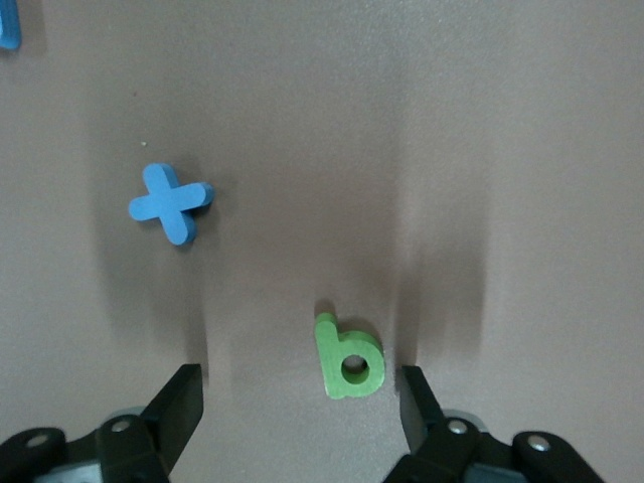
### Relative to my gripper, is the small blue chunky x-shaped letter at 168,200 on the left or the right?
left

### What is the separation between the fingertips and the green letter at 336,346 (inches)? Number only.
1.4

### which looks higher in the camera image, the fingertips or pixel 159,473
the fingertips

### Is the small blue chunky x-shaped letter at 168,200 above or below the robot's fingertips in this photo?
above

